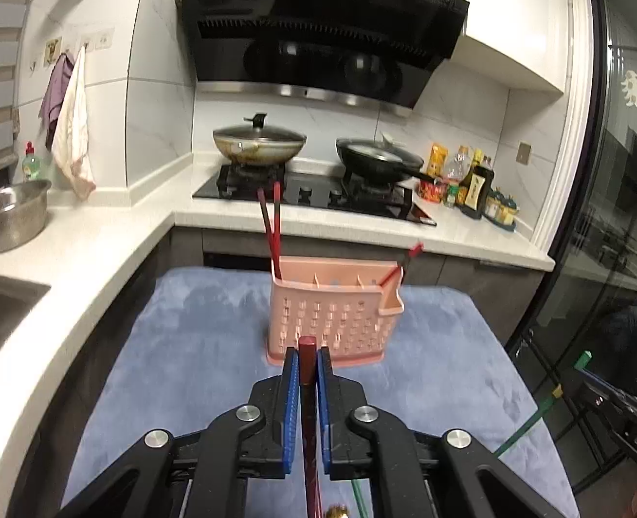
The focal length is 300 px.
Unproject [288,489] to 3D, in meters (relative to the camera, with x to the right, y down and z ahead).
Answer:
(-0.031, 0.250, 0.255)

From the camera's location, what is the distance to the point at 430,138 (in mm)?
1237

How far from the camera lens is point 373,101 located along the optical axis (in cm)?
108.2

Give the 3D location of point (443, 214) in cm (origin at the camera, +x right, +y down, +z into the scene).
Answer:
(47.4, -17.3, 106.4)

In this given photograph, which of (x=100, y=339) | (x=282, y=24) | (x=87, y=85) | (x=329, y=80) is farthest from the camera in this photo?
(x=329, y=80)

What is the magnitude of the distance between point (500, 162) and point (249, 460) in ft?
5.263

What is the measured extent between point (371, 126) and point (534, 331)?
1.154 m

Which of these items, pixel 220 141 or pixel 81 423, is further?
pixel 220 141

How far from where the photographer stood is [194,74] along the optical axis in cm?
98.5

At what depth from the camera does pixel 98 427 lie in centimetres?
25.5

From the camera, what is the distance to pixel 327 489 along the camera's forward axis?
261mm

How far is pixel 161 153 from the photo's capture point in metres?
0.869

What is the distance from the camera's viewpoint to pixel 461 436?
0.058m

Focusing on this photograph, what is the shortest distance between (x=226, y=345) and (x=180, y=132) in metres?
0.938

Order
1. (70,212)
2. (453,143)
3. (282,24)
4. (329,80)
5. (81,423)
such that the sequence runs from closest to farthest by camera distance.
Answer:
(81,423) < (70,212) < (282,24) < (329,80) < (453,143)

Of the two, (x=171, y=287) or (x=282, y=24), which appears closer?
(x=171, y=287)

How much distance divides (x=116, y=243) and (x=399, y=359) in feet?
1.959

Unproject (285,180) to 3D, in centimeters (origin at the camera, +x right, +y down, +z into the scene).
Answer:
(-11.9, -28.9, 106.7)

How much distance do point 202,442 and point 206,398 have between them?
335 millimetres

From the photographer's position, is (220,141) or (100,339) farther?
(220,141)

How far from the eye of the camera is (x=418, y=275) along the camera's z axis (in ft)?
2.899

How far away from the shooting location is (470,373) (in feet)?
1.470

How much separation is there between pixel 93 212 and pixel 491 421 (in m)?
0.996
